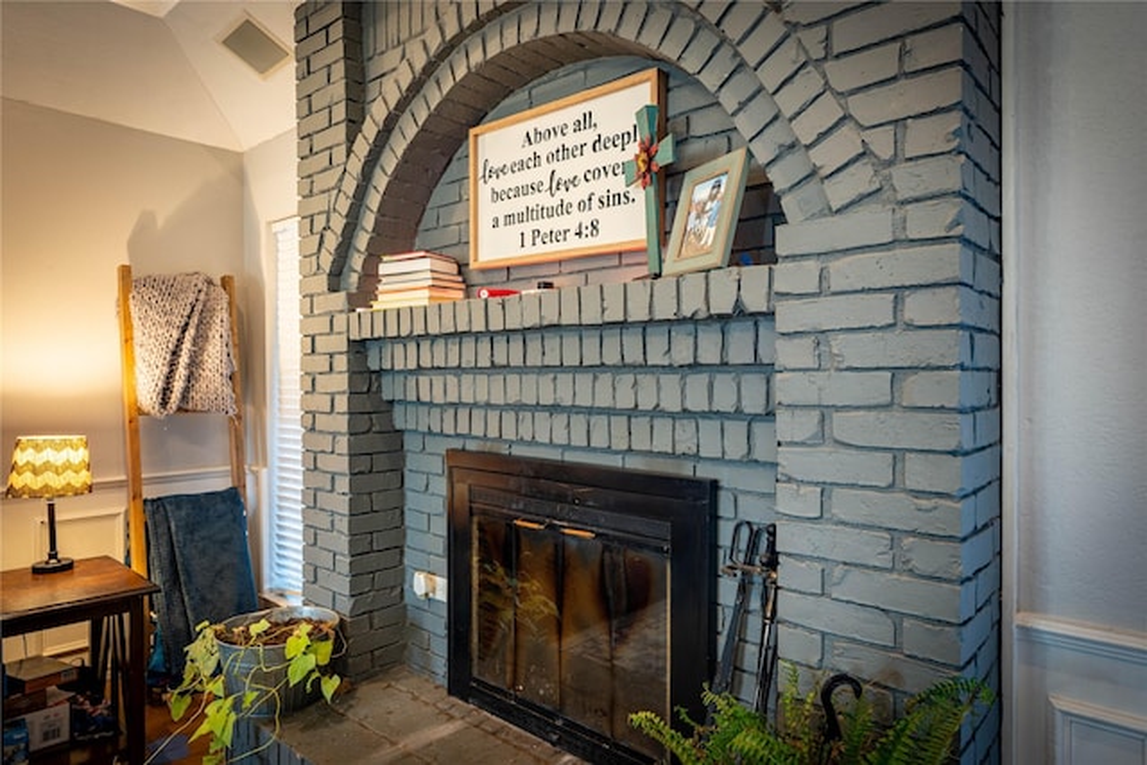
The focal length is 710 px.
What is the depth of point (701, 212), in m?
1.716
